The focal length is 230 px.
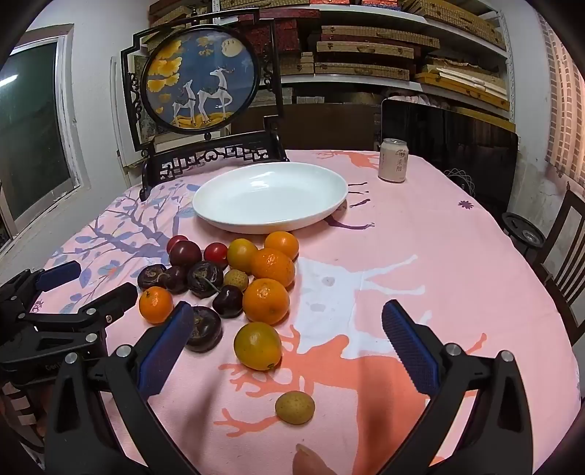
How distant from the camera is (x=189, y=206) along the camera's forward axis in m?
0.39

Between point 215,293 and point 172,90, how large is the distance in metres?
0.51

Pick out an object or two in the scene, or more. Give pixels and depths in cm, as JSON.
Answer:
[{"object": "drink can", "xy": [393, 159], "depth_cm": 41.9}, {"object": "small longan", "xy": [294, 407], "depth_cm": 11.2}, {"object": "framed round deer screen", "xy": [199, 82], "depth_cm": 42.4}, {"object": "yellow-green citrus", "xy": [257, 345], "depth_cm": 14.4}, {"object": "empty white plate", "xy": [270, 197], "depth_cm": 39.4}]

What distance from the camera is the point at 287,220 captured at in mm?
262

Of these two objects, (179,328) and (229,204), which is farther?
(229,204)

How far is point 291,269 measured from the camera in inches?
8.48

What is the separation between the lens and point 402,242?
27.3 cm

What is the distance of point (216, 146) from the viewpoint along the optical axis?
0.53 metres

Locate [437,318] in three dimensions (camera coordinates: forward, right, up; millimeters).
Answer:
(170, 141, -76)

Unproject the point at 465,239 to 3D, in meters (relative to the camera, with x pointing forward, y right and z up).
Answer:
(0.259, 0.261, -0.002)

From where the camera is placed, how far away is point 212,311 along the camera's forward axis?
18.4 centimetres

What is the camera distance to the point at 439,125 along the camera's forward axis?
34.97 inches

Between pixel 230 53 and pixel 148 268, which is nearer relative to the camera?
pixel 148 268

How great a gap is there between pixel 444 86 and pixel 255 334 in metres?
1.40

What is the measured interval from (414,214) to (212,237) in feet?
1.04

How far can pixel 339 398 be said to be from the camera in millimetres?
130

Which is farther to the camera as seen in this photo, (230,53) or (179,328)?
(230,53)

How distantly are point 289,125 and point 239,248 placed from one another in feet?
3.69
